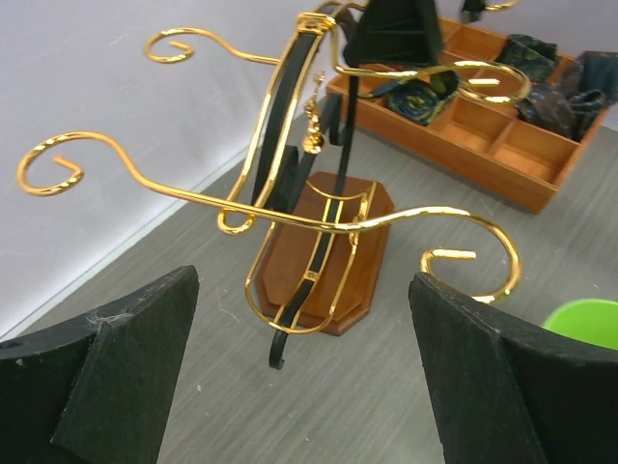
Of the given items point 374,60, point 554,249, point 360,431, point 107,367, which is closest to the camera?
point 107,367

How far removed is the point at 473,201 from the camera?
49.4cm

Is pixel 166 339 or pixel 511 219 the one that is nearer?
pixel 166 339

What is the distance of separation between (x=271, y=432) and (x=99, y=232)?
328 mm

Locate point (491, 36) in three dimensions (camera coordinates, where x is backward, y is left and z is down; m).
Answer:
(-0.610, -0.296, -0.321)

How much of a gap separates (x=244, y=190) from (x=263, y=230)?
76mm

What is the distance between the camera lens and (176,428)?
1.235 feet

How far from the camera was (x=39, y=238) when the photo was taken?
1.411 ft

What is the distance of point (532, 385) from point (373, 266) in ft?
1.247

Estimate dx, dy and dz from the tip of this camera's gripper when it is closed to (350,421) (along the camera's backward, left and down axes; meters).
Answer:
(-0.218, -0.042, 0.167)

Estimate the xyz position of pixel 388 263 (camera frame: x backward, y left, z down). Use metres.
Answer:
(-0.456, -0.096, 0.036)

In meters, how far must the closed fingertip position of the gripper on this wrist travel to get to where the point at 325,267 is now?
0.300

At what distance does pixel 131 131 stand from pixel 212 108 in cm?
11.6

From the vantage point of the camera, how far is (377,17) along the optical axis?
249mm

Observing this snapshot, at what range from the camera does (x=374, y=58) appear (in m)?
0.271

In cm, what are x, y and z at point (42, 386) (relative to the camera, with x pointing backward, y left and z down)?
(-6.3, 4.5, 2.6)

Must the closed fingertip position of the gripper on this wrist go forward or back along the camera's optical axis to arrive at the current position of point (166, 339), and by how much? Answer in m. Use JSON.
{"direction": "back", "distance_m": 0.032}

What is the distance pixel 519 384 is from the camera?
7.4 cm

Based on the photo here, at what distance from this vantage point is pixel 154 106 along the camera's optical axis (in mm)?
448

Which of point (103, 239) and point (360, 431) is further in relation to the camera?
point (103, 239)

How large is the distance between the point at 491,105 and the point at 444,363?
1.883ft

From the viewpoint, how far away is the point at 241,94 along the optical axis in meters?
0.537

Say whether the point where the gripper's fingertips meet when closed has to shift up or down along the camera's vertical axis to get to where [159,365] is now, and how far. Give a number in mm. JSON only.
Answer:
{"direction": "down", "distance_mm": 23}

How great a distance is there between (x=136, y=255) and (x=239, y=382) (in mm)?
221

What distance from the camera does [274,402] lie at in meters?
0.382

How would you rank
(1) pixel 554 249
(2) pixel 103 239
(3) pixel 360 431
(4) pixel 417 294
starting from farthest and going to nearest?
(2) pixel 103 239, (1) pixel 554 249, (3) pixel 360 431, (4) pixel 417 294

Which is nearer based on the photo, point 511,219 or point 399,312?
point 399,312
